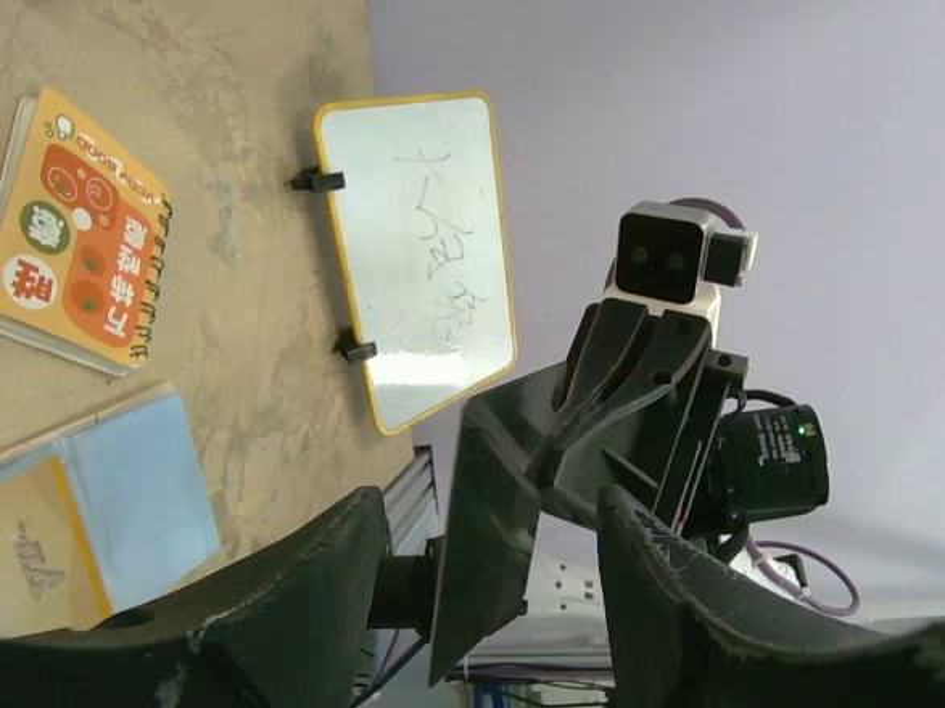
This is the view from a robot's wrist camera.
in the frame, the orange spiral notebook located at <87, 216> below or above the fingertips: above
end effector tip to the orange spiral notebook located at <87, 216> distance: 253 millimetres
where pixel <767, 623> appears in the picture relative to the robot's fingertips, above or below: below
